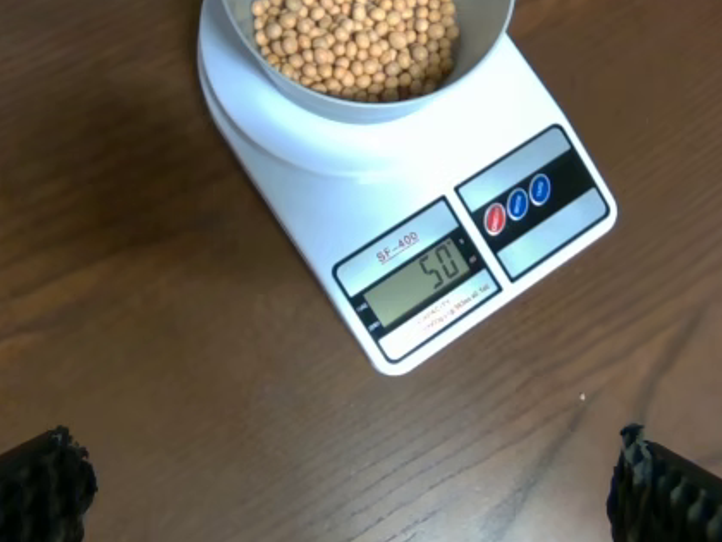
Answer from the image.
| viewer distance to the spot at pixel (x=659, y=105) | 0.32 meters |
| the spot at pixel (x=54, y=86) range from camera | 0.28 meters |
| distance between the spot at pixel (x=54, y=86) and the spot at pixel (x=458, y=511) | 0.30 meters |
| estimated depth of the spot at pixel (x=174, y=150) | 0.29 meters |
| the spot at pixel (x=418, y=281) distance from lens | 0.27 meters |
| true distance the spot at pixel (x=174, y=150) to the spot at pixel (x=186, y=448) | 0.15 meters |
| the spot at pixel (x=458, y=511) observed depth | 0.27 meters |
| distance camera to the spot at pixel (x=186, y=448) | 0.26 meters |
